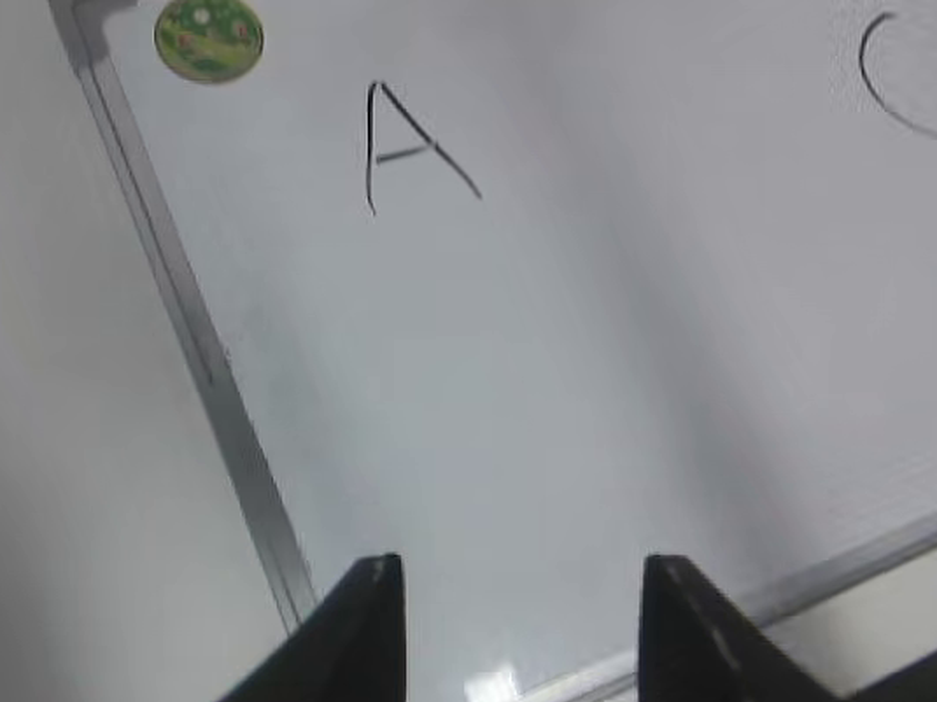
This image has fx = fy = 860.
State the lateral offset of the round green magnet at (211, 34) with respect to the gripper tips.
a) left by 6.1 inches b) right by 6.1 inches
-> a) left by 6.1 inches
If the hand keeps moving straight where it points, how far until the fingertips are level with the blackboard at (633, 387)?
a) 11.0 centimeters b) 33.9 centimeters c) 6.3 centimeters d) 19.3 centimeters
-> b) 33.9 centimeters
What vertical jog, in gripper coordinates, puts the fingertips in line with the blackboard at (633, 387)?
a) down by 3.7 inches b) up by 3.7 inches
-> a) down by 3.7 inches
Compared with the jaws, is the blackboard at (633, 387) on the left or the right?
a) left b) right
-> b) right
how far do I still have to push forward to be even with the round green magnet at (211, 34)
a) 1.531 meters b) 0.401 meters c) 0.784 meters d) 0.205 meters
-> b) 0.401 meters
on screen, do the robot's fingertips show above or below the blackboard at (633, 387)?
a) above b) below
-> b) below
